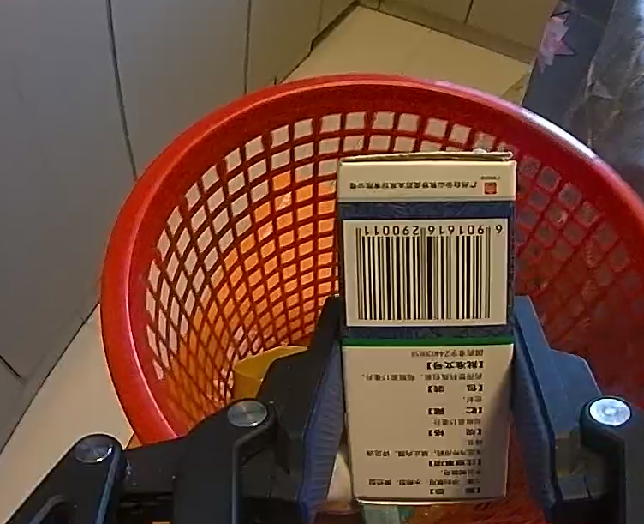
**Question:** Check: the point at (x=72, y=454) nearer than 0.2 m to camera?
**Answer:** Yes.

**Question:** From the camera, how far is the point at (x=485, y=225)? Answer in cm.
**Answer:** The point at (x=485, y=225) sits about 9.5 cm away.

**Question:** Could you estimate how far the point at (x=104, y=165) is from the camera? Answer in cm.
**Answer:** I'd say 78.1 cm.

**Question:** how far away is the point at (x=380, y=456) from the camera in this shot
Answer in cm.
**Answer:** Close to 10.7 cm.

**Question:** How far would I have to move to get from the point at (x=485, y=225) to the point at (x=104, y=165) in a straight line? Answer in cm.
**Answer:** 79.6 cm or so.

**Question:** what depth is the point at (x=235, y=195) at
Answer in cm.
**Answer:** Roughly 22.7 cm from the viewpoint.

